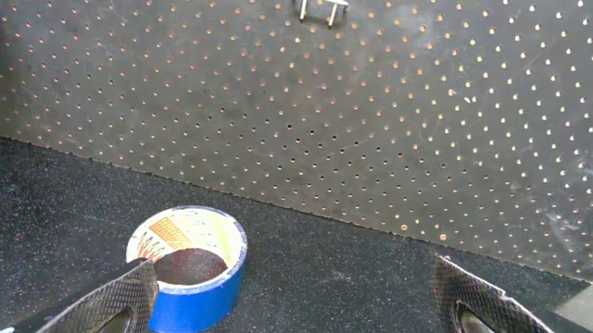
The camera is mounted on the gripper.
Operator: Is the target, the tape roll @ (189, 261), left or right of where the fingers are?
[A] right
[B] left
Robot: [B]
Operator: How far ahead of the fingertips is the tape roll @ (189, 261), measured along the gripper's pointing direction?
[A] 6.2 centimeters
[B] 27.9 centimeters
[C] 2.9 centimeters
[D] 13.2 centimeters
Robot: [D]
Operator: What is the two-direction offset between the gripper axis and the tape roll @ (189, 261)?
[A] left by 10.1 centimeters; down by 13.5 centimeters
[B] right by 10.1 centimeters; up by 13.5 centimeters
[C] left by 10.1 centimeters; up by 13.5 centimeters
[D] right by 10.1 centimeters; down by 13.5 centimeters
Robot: [A]
